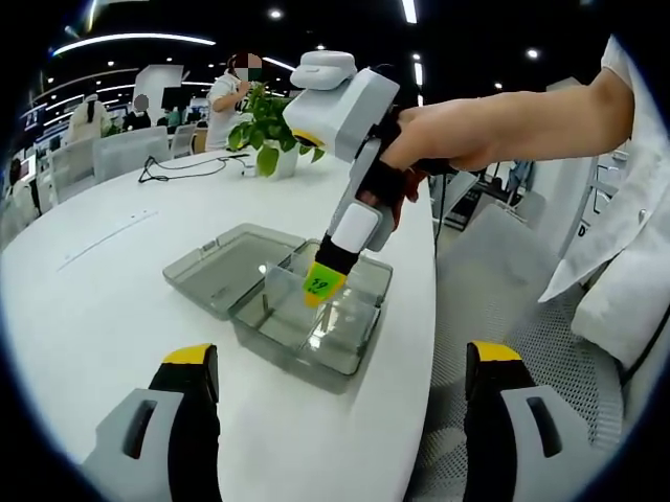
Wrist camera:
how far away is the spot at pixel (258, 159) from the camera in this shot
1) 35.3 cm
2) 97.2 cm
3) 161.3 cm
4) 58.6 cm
4) 58.6 cm

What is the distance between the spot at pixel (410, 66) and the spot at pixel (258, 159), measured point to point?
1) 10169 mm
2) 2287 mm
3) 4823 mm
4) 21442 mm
3) 4823 mm

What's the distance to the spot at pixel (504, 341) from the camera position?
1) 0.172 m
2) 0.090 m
1) 0.172 m

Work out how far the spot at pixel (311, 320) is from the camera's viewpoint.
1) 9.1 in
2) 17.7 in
1) 9.1 in

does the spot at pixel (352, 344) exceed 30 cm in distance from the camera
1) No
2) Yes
1) No

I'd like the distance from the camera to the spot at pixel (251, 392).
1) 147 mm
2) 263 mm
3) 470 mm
1) 147 mm

